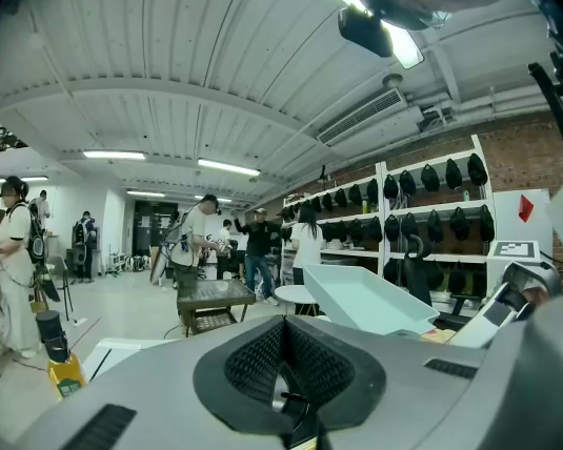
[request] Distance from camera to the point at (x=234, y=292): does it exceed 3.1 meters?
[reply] no
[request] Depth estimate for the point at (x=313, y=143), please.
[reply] Looks like 3.0 meters.
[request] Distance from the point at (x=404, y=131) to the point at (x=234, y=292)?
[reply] Straight line: 3.0 meters.
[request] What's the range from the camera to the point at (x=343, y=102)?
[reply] 1.9 meters, roughly.
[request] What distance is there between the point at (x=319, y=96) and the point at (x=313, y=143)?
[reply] Somewhere around 1.2 meters.
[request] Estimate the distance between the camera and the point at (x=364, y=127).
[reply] About 2.0 meters from the camera.
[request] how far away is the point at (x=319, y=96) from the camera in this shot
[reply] The depth is 1.8 meters.
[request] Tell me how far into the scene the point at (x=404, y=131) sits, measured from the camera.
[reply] 1.8 meters, roughly.
